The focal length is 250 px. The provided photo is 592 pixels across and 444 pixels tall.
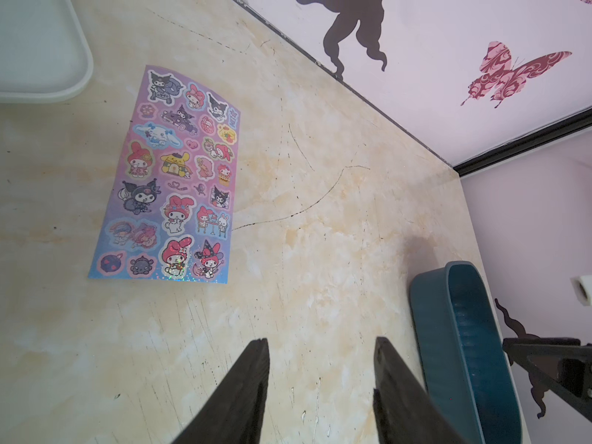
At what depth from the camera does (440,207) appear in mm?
558

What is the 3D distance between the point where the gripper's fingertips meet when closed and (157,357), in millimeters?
129

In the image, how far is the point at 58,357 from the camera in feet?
0.485

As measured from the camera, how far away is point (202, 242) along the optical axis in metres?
0.205

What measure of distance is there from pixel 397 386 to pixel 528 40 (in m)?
0.638

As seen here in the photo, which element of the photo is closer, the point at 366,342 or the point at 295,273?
the point at 295,273

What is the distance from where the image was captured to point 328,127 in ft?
1.184

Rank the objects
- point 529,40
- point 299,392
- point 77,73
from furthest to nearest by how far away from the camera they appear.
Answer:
1. point 529,40
2. point 299,392
3. point 77,73

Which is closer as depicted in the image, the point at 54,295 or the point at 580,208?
the point at 54,295

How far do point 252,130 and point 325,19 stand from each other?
241 millimetres

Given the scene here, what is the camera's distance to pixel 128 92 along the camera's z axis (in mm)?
204

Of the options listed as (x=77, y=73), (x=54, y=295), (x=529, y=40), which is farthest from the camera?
(x=529, y=40)

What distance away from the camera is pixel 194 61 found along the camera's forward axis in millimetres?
248

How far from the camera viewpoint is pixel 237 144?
0.253m

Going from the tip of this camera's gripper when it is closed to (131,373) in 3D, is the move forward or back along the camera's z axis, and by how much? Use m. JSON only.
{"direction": "forward", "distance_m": 0.067}

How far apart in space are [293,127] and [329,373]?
264 mm

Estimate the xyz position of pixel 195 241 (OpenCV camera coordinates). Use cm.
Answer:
(-7.7, 1.4, 20.2)

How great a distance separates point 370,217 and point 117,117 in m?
0.307

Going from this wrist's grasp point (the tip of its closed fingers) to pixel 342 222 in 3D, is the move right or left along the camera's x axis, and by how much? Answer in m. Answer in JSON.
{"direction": "right", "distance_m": 0.055}

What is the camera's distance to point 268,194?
0.260 m

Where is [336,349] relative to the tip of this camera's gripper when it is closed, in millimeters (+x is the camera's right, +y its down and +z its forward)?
(35, 78, 167)

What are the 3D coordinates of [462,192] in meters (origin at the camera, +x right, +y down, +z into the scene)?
(0.496, -0.081, 0.695)

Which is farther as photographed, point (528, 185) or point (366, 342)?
point (528, 185)

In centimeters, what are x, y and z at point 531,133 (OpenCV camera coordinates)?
(65.7, -23.0, 62.9)

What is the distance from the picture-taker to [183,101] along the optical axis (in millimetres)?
227

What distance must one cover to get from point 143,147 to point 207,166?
0.048m

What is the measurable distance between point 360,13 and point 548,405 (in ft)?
2.962
